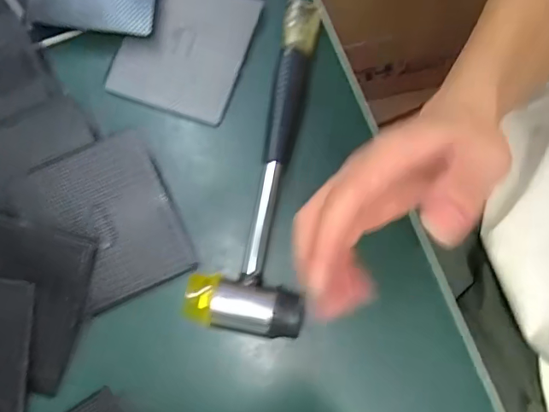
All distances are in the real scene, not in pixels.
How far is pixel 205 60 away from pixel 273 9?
0.068m

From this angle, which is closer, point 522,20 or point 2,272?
point 2,272

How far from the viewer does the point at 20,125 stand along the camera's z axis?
33.6cm

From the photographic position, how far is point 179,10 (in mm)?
379

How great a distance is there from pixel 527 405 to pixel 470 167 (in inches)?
14.37

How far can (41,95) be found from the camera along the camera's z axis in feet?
1.124

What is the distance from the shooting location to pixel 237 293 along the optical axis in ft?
1.053

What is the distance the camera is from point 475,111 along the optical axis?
277 millimetres

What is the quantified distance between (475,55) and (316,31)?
0.400 feet

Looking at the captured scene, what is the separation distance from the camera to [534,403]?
47.7cm

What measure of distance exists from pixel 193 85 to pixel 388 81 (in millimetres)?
598

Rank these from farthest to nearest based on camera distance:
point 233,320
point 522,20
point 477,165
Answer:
1. point 522,20
2. point 233,320
3. point 477,165

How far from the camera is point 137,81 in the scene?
0.373m

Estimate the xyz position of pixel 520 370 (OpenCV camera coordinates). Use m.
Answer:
(0.230, 0.154, 0.455)

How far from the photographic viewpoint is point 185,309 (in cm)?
31.7

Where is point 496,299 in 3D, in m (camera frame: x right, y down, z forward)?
(0.208, 0.088, 0.454)

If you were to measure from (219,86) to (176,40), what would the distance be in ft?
0.182

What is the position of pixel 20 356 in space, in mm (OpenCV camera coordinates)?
(-170, 101, 320)

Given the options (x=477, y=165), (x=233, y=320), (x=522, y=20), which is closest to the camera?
(x=477, y=165)

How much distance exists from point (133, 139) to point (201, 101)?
61 mm

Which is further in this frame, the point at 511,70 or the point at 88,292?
the point at 511,70

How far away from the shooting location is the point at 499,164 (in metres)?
0.238

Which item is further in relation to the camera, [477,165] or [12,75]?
[12,75]
